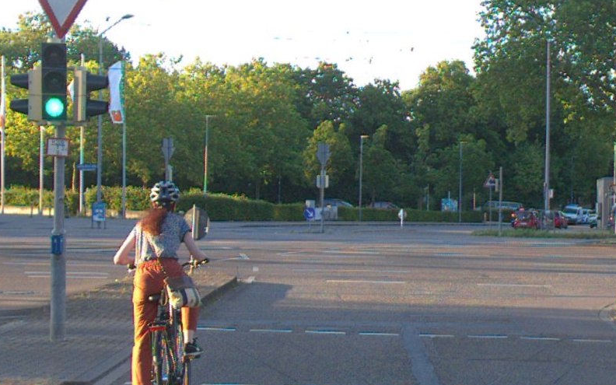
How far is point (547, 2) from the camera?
65573 millimetres

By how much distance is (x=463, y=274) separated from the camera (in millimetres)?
27351

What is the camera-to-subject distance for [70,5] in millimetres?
14202

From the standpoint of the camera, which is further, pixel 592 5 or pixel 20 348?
pixel 592 5

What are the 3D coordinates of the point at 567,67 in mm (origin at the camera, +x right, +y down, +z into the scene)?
(13957, -6447, 66796)

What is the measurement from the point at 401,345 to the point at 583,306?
677 cm

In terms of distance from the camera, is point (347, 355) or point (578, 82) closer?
point (347, 355)

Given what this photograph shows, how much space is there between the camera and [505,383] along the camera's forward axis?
11.9 meters

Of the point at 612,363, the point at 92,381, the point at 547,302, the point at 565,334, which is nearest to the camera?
the point at 92,381

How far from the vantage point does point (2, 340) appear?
14.5 metres

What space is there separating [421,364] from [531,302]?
8.47m

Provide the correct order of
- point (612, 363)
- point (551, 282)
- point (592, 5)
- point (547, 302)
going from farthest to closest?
point (592, 5), point (551, 282), point (547, 302), point (612, 363)

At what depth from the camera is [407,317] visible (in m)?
17.8

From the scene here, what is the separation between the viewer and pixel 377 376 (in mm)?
11975

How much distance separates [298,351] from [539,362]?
2645 millimetres

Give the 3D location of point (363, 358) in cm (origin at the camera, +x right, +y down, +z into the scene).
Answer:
(60, 170, 1346)

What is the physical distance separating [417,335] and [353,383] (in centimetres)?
418

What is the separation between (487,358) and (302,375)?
2610mm

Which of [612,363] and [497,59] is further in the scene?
[497,59]

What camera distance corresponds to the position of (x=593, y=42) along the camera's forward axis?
63.3 metres

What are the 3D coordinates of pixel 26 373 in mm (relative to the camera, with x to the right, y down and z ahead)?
(-2522, 1564, 11608)

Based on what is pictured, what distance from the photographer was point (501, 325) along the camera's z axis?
55.5ft

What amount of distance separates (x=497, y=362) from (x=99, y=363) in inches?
163
